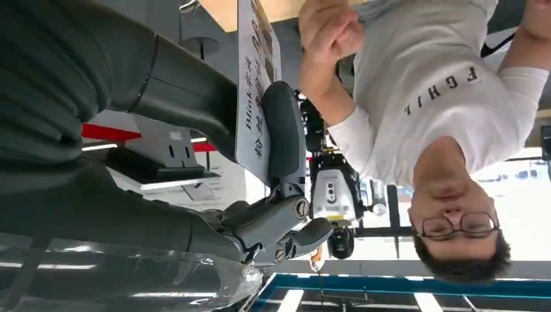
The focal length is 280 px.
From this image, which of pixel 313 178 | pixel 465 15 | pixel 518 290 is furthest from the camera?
pixel 518 290

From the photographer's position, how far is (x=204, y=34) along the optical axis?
2.016m

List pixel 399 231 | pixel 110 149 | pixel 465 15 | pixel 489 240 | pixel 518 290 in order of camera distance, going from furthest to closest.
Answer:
pixel 399 231 > pixel 518 290 > pixel 110 149 > pixel 465 15 > pixel 489 240

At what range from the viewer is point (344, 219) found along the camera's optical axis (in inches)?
69.33

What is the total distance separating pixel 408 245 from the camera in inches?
180.83

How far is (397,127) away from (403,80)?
0.430ft

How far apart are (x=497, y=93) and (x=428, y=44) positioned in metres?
0.208

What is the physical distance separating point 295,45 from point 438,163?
1846 mm

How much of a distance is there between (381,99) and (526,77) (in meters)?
0.341

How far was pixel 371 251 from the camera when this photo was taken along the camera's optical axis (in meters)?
4.776

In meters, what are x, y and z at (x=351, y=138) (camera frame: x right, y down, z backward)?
(0.204, -0.053, -0.764)

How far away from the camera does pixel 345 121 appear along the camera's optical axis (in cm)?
73.6

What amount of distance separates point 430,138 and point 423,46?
9.82 inches

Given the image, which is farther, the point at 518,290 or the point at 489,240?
the point at 518,290

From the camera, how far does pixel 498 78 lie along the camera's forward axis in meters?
0.701

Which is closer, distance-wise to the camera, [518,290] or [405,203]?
[518,290]

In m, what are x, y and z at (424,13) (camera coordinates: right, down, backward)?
(0.397, -0.384, -0.744)

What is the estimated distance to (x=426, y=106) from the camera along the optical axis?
28.85 inches

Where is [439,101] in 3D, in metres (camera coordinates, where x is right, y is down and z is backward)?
(0.423, -0.147, -0.723)

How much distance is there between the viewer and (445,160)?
653mm

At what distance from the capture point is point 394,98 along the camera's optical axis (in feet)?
2.505

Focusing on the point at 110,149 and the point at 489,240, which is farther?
the point at 110,149

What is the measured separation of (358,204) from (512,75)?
4.070 feet
